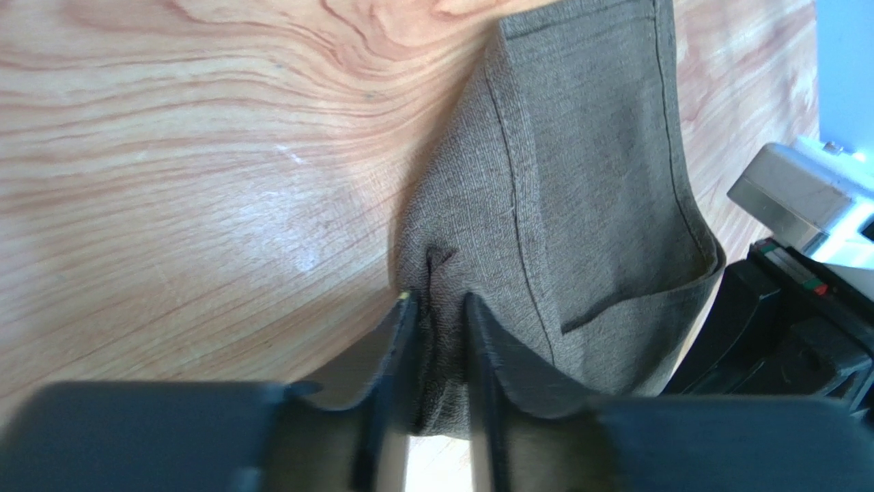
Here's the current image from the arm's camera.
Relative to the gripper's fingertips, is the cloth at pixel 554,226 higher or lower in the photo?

In the photo, the cloth at pixel 554,226 appears higher than the gripper's fingertips.

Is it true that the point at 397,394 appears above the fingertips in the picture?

Nope.

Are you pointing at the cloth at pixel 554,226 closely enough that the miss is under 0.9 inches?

nope

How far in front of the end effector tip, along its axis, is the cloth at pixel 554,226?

2.4 inches or so.

